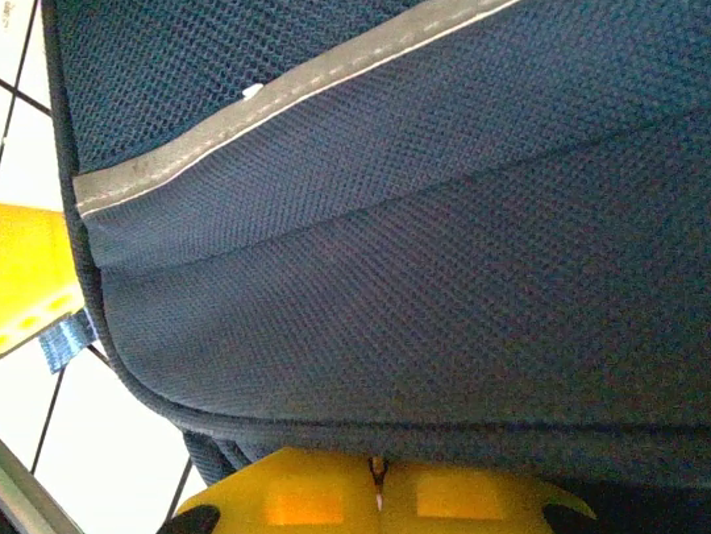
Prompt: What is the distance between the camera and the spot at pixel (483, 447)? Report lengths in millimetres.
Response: 67 millimetres or so.

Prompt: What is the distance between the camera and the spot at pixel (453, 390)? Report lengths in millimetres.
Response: 71 millimetres or so.

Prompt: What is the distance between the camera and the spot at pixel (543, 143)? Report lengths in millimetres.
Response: 72 millimetres or so.

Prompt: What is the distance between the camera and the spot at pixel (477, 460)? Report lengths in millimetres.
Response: 67 millimetres or so.

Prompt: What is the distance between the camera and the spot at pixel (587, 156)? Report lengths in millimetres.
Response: 70 millimetres or so.

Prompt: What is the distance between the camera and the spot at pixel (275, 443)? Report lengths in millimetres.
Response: 80 millimetres or so.

